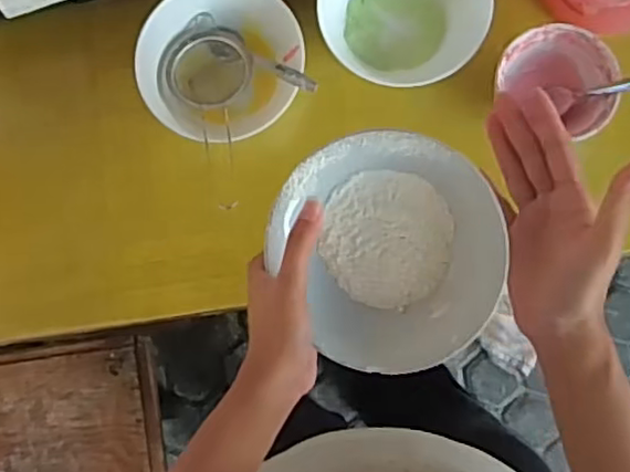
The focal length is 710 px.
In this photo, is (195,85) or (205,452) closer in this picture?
(205,452)

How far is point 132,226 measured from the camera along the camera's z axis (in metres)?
0.66

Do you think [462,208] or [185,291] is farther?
[185,291]

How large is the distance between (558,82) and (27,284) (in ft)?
1.67

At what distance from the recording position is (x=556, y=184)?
0.44 metres

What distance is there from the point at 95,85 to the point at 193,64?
0.330ft

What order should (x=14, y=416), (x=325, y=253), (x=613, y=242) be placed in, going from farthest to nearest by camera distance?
(x=14, y=416) → (x=325, y=253) → (x=613, y=242)

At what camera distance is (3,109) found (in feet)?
2.15

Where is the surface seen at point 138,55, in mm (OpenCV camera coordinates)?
(-156, -159, 620)

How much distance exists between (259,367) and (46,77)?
397mm

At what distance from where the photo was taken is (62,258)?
0.65 m

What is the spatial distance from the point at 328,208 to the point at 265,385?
117 mm

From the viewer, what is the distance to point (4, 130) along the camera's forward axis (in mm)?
653

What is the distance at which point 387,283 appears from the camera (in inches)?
17.57

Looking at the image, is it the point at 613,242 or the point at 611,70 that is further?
the point at 611,70

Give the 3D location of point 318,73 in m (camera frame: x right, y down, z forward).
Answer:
(0.003, -0.151, 0.664)

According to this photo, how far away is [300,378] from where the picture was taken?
43.0 centimetres

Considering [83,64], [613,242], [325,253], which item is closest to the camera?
[613,242]

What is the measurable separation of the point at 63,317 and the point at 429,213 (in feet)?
1.20

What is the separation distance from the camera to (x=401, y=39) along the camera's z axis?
65.4 centimetres

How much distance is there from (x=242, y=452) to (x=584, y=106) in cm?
40.0

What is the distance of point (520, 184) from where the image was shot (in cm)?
47.0

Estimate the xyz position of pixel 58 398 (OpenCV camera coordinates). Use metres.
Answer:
(-0.324, 0.205, 0.881)
